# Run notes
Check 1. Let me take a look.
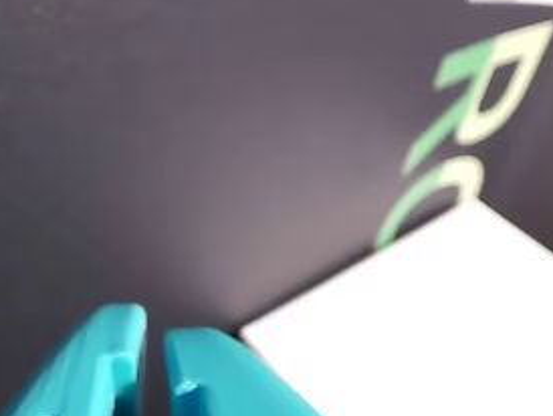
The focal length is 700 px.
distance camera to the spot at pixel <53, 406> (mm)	99
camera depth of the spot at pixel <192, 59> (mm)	155
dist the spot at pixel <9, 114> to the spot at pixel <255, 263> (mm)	117
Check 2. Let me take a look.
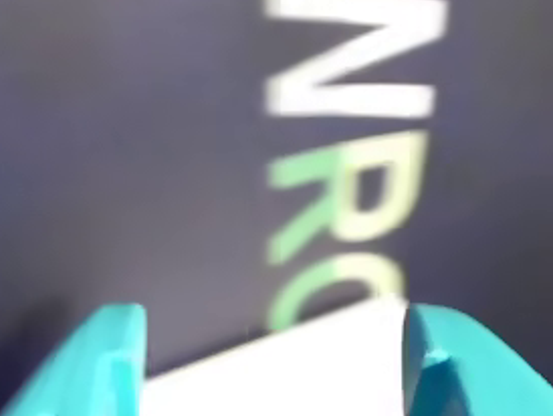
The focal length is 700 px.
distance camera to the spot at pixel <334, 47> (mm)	149
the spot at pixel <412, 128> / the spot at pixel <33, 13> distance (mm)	90
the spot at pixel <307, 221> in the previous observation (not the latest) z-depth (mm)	238
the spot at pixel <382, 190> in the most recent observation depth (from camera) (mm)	172
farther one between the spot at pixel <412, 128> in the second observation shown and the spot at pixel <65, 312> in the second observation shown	spot at pixel <412, 128> in the second observation shown
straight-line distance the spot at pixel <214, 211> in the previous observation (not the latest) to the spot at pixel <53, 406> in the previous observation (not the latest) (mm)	102
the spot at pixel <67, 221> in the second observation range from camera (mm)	134
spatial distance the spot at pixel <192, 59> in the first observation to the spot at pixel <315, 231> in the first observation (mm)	104
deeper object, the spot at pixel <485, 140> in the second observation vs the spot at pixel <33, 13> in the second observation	spot at pixel <485, 140> in the second observation
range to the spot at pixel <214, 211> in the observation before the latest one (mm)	196
